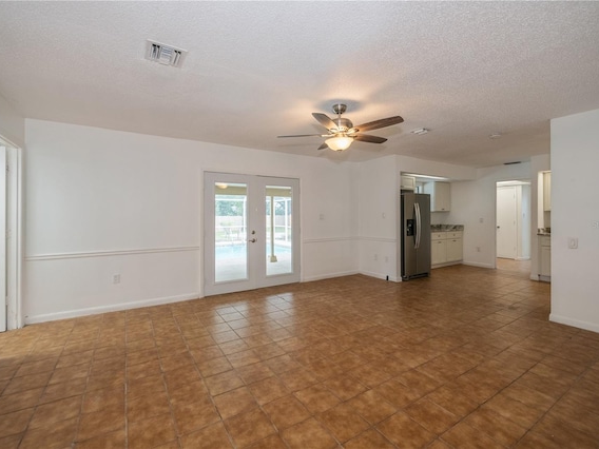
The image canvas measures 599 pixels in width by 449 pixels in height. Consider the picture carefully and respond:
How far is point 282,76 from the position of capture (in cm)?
245

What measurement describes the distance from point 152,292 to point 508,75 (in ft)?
16.5

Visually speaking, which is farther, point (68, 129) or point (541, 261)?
point (541, 261)

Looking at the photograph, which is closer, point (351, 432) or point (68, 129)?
point (351, 432)

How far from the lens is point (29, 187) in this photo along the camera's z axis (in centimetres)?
347

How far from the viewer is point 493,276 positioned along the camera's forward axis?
6191 millimetres

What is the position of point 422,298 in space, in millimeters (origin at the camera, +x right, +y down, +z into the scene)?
(1990, 1209, 4621)

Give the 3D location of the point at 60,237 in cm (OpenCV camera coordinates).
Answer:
(-319, 18, 365)

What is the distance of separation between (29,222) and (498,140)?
6.89m

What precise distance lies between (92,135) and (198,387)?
366 cm

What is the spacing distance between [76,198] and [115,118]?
1236 millimetres

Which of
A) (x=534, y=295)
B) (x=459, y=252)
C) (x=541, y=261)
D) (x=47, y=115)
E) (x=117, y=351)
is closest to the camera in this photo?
(x=117, y=351)

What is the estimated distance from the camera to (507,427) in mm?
1825

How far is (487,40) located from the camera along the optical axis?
6.55 ft

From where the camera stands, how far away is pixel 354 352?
2.81 meters

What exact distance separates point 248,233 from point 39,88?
325 centimetres

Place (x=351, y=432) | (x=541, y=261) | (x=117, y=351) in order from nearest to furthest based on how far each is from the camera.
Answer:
(x=351, y=432) → (x=117, y=351) → (x=541, y=261)

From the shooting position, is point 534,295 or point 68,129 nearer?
point 68,129

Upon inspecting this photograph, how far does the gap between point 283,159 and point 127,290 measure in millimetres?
3418

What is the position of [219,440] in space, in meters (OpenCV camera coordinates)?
(-0.49, 1.31, 1.69)

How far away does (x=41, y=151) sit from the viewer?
3543 millimetres

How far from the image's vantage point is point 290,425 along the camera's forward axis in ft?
5.97

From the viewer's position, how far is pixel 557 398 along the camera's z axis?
211cm
